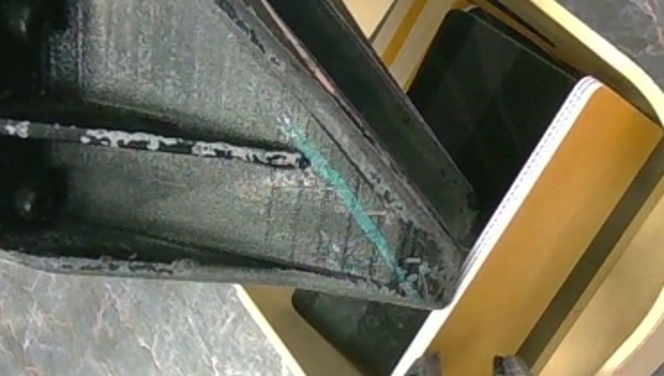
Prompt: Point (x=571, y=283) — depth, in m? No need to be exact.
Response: 0.16 metres

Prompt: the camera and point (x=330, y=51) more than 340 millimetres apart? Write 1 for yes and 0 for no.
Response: 0

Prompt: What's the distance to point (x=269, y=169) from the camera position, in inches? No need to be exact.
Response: 5 inches

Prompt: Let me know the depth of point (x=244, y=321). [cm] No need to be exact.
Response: 26 centimetres

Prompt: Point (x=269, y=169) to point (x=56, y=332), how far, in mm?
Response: 219 millimetres

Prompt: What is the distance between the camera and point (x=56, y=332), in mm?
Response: 324 millimetres

